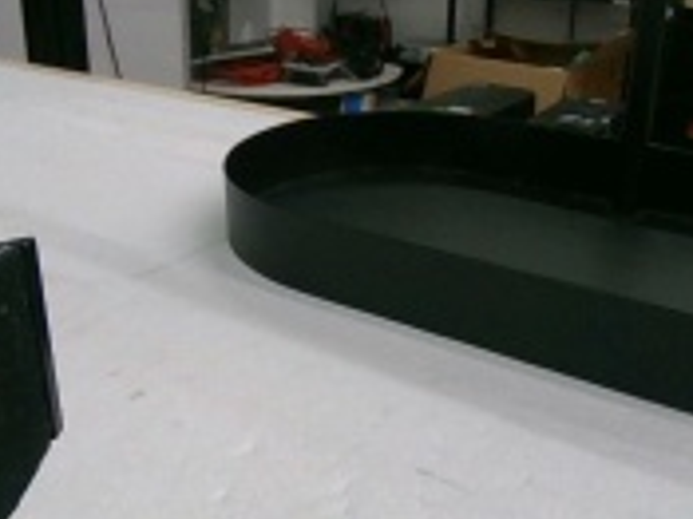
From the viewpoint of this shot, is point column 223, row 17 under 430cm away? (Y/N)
Y
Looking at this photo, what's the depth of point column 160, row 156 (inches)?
Approx. 18.0in
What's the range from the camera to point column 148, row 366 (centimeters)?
Approx. 25.9cm
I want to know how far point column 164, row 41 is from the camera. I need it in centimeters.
Approx. 272.3cm
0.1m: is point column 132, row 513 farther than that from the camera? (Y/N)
Y
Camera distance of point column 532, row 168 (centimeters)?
Approx. 40.5cm
